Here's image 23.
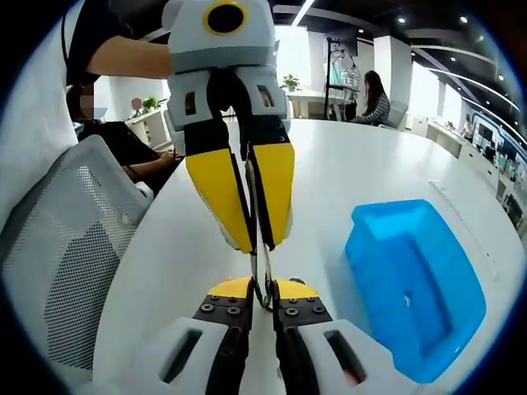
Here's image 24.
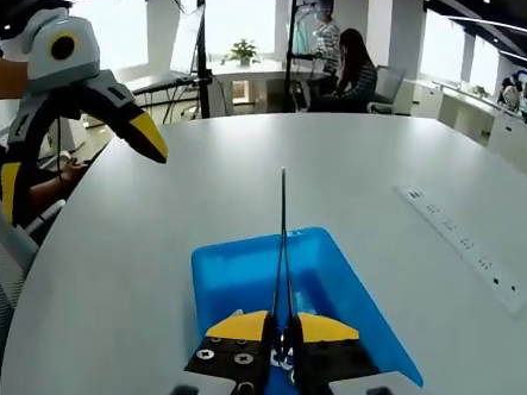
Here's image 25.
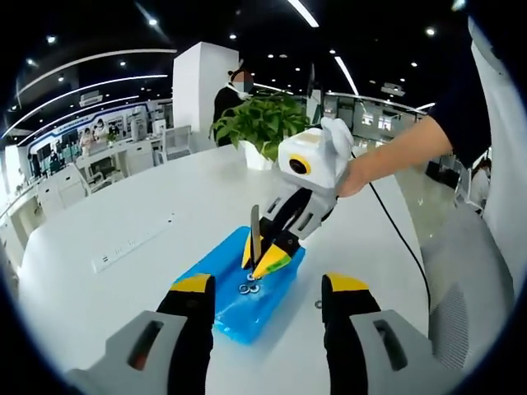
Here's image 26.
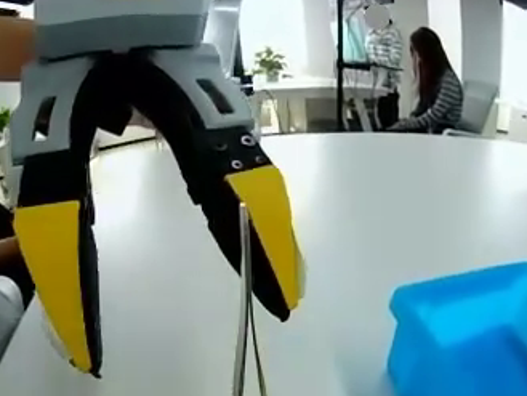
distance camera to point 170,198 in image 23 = 25cm
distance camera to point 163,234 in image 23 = 19cm
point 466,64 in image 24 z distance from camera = 343cm
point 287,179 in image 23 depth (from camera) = 8cm
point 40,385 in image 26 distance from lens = 16cm
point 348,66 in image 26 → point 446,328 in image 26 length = 180cm
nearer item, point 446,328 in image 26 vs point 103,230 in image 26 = Point 446,328 in image 26
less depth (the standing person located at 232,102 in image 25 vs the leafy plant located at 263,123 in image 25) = The leafy plant
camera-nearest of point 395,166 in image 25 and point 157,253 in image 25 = Point 395,166 in image 25
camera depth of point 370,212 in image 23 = 14cm
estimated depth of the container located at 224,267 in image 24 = 21cm
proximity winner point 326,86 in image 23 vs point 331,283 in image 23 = Point 331,283 in image 23
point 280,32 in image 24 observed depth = 344cm
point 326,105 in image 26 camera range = 259cm
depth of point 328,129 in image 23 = 51cm
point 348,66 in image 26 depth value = 174cm
